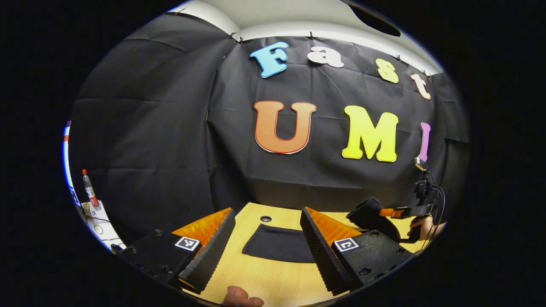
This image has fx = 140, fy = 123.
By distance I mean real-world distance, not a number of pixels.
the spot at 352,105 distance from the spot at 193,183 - 948 mm
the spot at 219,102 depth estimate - 655 mm
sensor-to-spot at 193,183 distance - 616 mm
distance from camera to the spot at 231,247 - 335 mm
